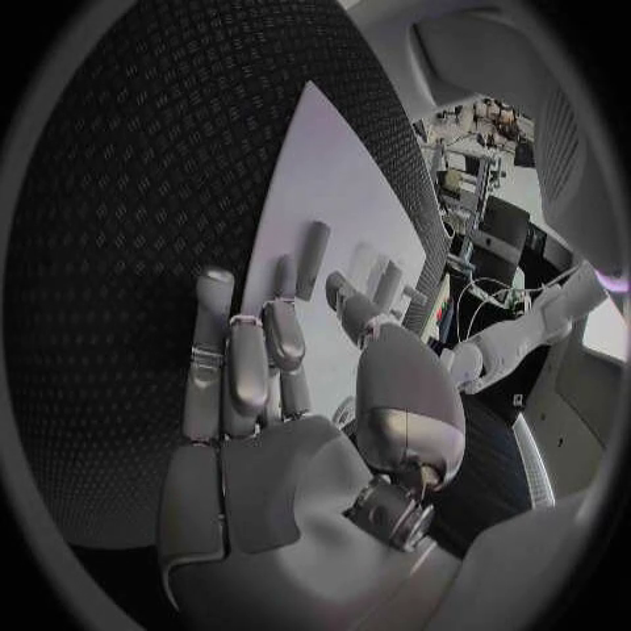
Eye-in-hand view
Question: How wide is the grey bar at pixel <316, 257>, so I know how far to open the claw?
[1] 19mm [2] 38mm
Answer: [1]

Question: distance from camera to the grey bar at pixel <316, 257>?
[1] 61mm [2] 128mm
Answer: [2]

